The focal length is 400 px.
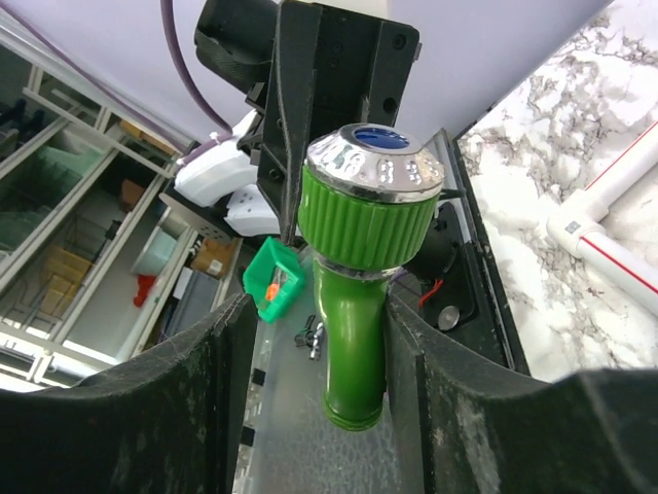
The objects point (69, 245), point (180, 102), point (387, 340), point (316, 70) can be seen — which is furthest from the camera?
point (69, 245)

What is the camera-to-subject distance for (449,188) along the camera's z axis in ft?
1.84

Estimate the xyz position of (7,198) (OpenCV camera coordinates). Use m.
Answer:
(-1.873, -0.299, 2.296)

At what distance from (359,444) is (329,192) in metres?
0.45

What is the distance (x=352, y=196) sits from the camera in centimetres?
10.6

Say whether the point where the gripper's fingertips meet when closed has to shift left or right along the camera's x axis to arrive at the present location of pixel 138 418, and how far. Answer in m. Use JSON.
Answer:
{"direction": "left", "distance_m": 0.024}

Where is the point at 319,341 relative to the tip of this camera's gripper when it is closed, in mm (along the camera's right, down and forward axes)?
(-16, 132, 523)

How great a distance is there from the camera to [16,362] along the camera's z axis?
6.673 ft

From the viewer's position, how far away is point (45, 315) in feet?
7.10

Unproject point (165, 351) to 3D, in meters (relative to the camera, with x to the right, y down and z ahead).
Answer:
(-0.038, 0.023, 0.091)

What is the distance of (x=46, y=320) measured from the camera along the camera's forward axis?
7.084 ft

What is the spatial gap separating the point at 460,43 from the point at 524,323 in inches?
17.25

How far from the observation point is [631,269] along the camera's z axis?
0.964 feet

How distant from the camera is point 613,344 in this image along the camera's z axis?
305 mm

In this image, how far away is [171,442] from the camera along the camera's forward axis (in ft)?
0.24

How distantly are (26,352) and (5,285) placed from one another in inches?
14.41

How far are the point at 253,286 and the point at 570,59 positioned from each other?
28.73 inches

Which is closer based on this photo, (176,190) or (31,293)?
(176,190)

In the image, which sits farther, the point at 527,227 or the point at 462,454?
the point at 527,227

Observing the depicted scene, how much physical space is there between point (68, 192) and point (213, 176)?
2.45 metres

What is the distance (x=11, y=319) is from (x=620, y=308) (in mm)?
2628

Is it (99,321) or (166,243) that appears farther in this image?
(166,243)

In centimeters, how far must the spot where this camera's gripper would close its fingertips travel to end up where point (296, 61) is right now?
12.3

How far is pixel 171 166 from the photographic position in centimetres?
251.1

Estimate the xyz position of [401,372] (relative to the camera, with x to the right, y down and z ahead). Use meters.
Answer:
(0.019, 0.033, 0.108)

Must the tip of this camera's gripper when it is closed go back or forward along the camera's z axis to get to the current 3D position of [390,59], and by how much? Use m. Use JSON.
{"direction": "forward", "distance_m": 0.050}

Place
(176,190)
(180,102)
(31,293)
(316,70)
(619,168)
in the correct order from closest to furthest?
(316,70) < (619,168) < (176,190) < (180,102) < (31,293)
